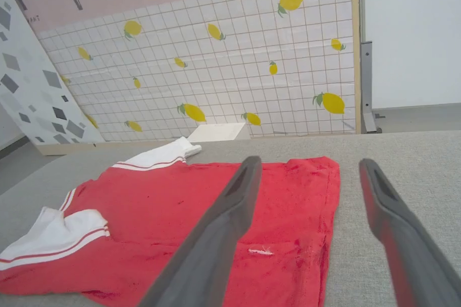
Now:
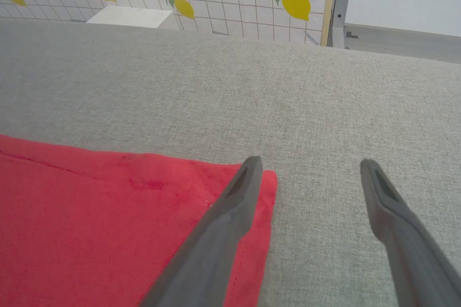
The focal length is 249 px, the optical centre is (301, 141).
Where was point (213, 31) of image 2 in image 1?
[274, 131]
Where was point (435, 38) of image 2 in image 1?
[454, 107]
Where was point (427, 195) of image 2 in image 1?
[435, 205]
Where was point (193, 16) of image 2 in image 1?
[260, 123]
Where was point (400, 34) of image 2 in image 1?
[422, 109]
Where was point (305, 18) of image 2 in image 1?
[341, 112]
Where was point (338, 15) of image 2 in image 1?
[366, 104]
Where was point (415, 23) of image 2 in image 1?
[433, 99]
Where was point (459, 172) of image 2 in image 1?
[453, 192]
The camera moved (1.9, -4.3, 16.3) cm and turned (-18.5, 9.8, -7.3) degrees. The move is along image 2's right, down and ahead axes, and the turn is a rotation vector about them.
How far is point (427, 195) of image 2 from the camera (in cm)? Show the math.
Same point in image 1: (435, 205)
Lens distortion: small
With the camera's turn undone = (435, 205) rotated by (18.5, -9.8, 7.3) degrees = (377, 134)
Parallax in y = 134 - 195 = -61 px
Pixels from centre = 134 - 141 = -7 px
Depth = (focal length * move down - pixels from centre * move ahead) / parallax = (249 * (-4.3) - (-7) * 16.3) / (-61) = (-1070.7 - (-114.1)) / (-61) = -956.6 / (-61) = 15.7 cm
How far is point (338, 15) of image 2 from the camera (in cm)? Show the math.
Same point in image 1: (366, 104)
Lens distortion: small
With the camera's turn undone = (366, 104) rotated by (18.5, -9.8, 7.3) degrees = (336, 24)
Parallax in y = 24 - 15 = 9 px, too small to triangulate
Depth ≈ 83.6 cm
